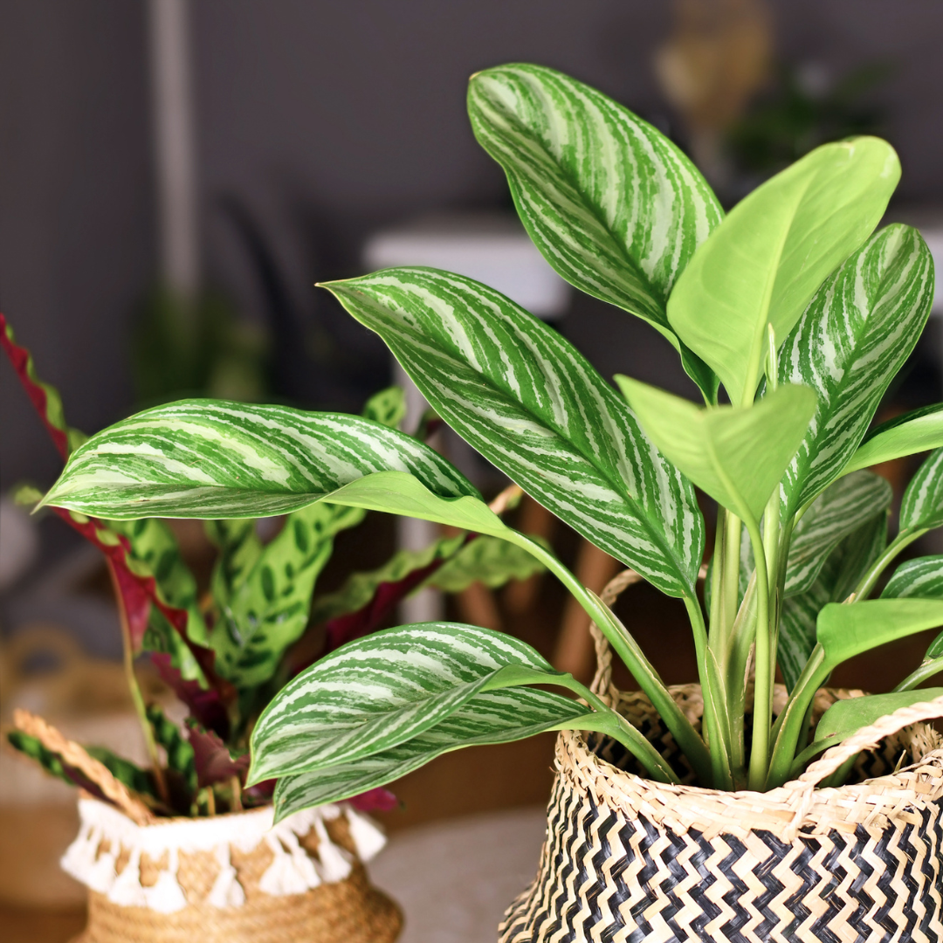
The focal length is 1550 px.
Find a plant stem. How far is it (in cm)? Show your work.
Location: (137, 691)
Opposite edges: (108, 563), (165, 804)
Size in pixels = sqrt((165 - 108)**2 + (804 - 563)**2) = 248 px
Real size ~ 15.0 cm
Depth = focal length * real size / size in pixels = 1550 * 15.0 / 248 = 93.8 cm
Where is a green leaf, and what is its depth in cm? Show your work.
Location: (237, 460)
Opposite edges: (63, 471), (440, 457)
Size in pixels = sqrt((440 - 63)**2 + (471 - 457)**2) = 377 px
Real size ~ 18.3 cm
Depth = focal length * real size / size in pixels = 1550 * 18.3 / 377 = 75.2 cm
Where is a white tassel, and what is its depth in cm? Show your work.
Location: (225, 883)
Opposite edges: (223, 843), (227, 906)
Size in pixels = sqrt((227 - 223)**2 + (906 - 843)**2) = 63 px
Real size ~ 3.5 cm
Depth = focal length * real size / size in pixels = 1550 * 3.5 / 63 = 86.1 cm
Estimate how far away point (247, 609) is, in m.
0.92
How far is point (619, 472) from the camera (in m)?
0.78
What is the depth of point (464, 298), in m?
0.78
